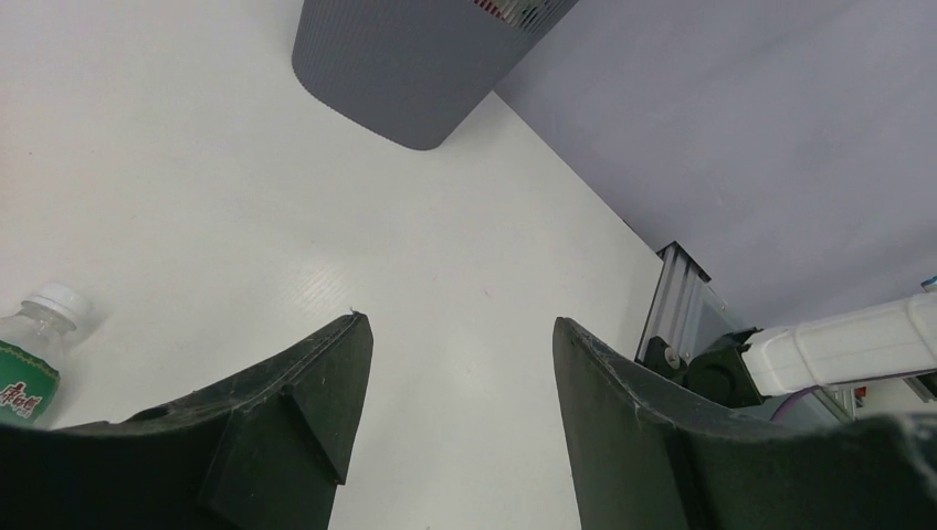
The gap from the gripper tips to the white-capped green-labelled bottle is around 0.280m.
